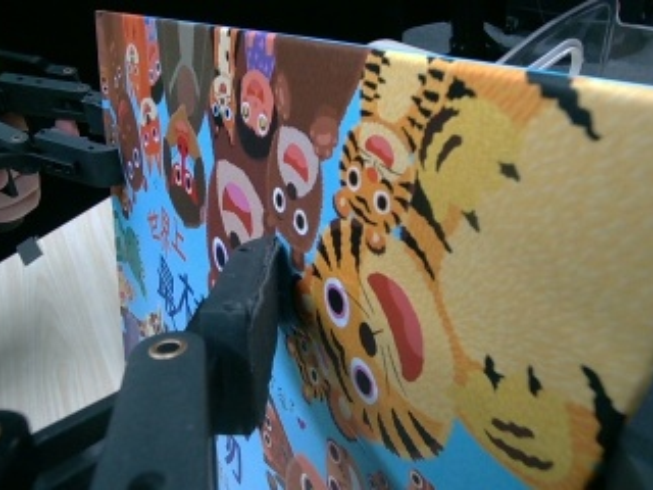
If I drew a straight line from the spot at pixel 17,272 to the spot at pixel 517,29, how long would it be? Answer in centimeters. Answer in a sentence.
Taking depth into account, the spot at pixel 17,272 and the spot at pixel 517,29 are 166.9 centimetres apart.
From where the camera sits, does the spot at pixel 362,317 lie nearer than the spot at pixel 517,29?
yes
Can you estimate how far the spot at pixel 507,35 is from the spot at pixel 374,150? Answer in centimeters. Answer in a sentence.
The Euclidean distance from the spot at pixel 374,150 to the spot at pixel 507,35 measures 178.5 centimetres.
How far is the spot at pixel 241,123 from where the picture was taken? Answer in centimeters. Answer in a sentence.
The depth at the spot at pixel 241,123 is 10.7 centimetres.
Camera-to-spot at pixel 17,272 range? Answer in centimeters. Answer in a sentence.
The z-distance from the camera to the spot at pixel 17,272 is 47.9 centimetres.
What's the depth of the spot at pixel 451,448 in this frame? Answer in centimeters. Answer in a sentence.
In this image, the depth of the spot at pixel 451,448 is roughly 7.0 centimetres.
